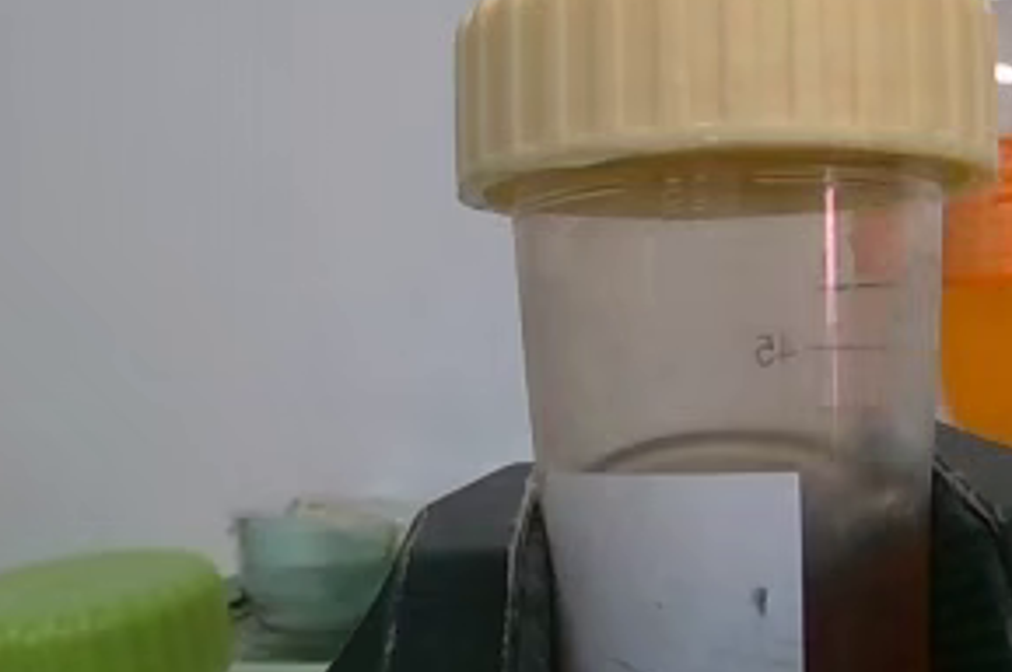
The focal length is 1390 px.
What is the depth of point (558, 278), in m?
0.080
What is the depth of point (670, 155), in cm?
7.2
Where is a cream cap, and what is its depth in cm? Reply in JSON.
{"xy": [740, 40], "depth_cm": 7.0}
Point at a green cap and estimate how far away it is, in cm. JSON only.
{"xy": [71, 642], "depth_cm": 14.2}
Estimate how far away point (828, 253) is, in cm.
7.6
